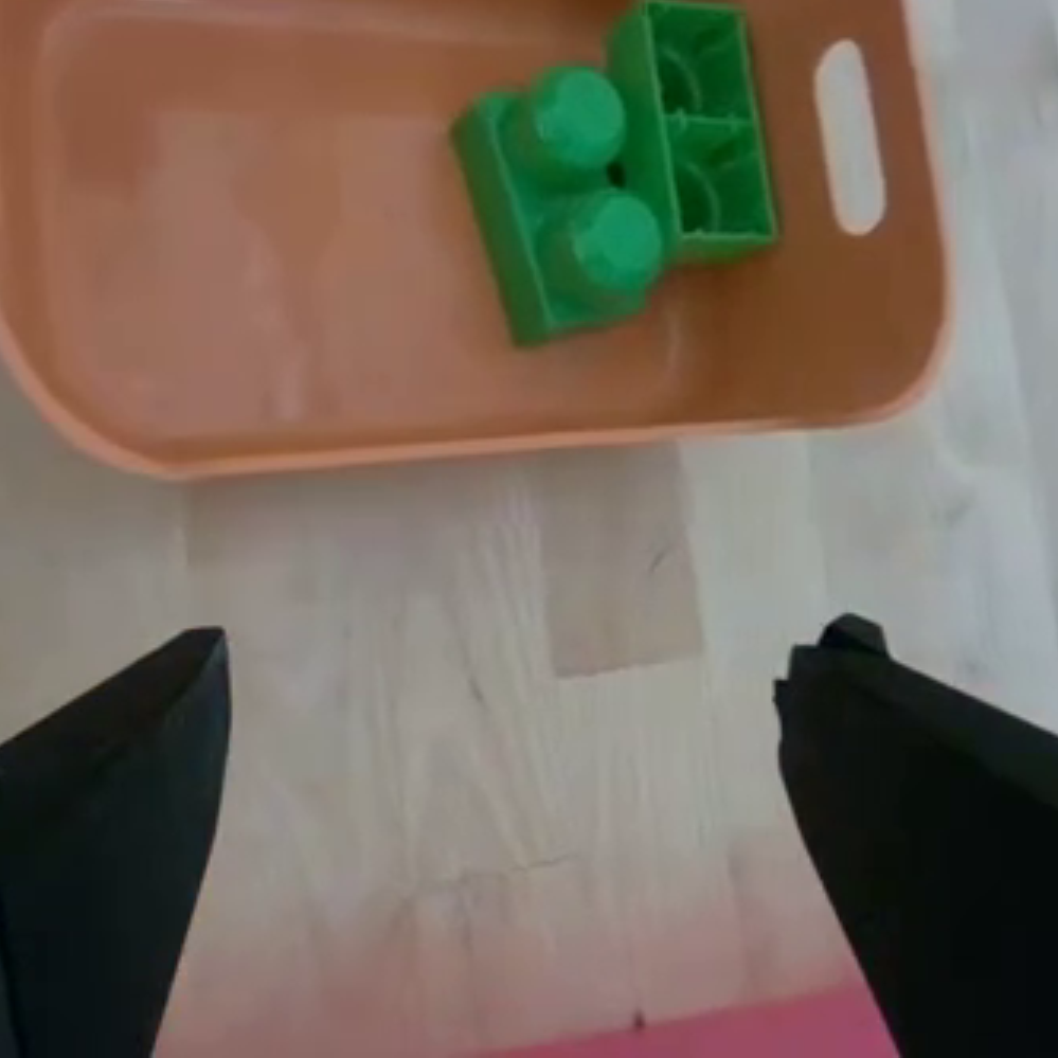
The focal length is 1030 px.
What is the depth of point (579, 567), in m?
0.275
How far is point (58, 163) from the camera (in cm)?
23.8
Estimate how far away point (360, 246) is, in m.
0.262
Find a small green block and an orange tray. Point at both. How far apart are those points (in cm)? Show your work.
Small green block: at (570, 233), depth ≈ 24.4 cm
Orange tray: at (217, 71), depth ≈ 25.4 cm
Offset across the image ≈ 9.6 cm
Depth offset = 25.4 - 24.4 = 1.0 cm
Distance = √(offset across the image² + depth offset²) = √(9.6² + 1.0²) = 9.7 cm
